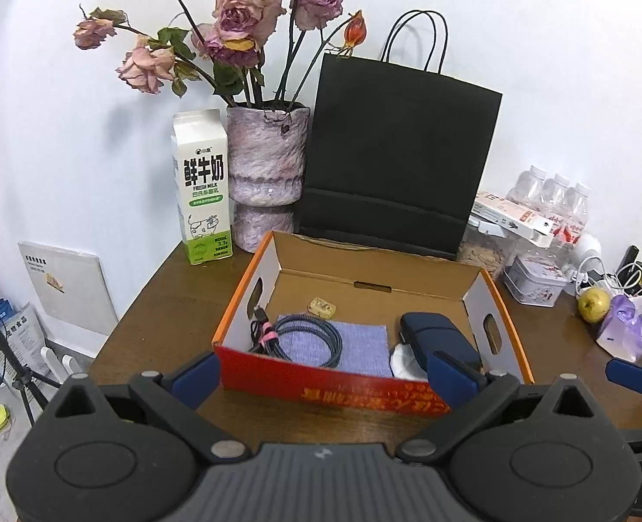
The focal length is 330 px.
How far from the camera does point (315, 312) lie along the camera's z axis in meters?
0.43

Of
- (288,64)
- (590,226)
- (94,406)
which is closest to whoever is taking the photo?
(94,406)

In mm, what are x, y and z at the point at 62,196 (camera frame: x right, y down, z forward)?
(-677, -176, 643)

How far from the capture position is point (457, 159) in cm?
41.3

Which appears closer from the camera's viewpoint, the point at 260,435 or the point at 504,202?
the point at 260,435

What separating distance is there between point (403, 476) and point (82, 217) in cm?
90.5

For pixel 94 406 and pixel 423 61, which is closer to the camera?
pixel 94 406

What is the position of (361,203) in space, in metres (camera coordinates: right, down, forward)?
(0.060, -0.086, 0.476)

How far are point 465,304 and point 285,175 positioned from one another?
1.123 feet

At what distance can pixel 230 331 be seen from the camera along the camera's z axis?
31.1cm

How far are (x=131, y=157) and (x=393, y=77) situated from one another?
1.762ft

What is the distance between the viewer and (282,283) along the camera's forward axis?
0.48 meters

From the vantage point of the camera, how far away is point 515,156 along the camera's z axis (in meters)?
0.50

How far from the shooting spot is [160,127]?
544 mm

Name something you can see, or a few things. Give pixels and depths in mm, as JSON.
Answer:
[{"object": "black paper bag", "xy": [396, 157], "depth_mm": 433}, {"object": "milk carton", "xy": [202, 188], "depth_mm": 437}, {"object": "small yellow block", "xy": [322, 307], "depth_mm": 429}, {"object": "dark blue pouch", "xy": [435, 336], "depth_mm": 346}, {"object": "open cardboard box", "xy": [372, 390], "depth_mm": 284}, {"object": "purple cloth", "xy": [352, 353], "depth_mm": 376}]

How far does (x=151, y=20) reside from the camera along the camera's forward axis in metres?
0.42

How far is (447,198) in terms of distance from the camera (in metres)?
0.45

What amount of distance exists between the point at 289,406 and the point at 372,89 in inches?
15.80
